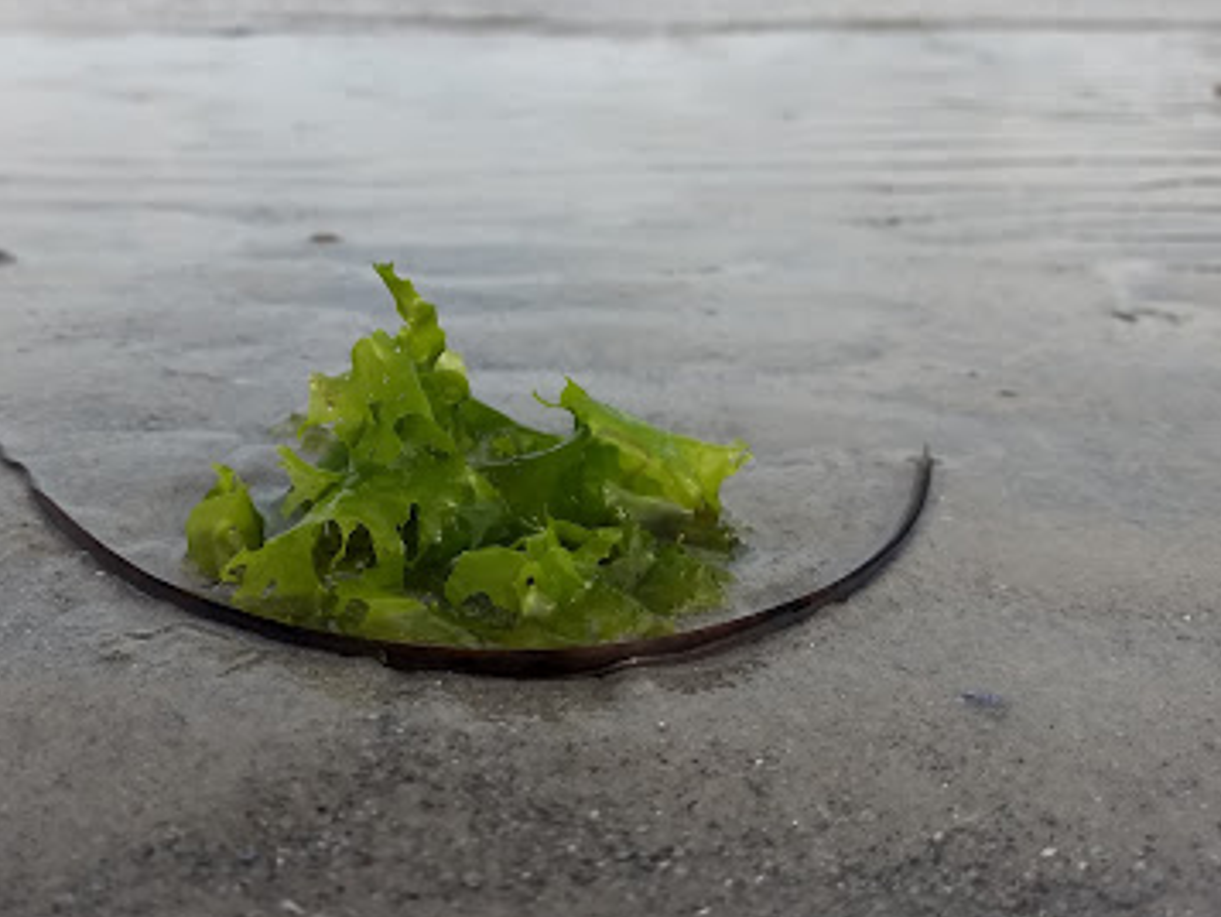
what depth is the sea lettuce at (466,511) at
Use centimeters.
50.1
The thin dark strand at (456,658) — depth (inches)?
18.6
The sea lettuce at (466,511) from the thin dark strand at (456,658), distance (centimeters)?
4.2
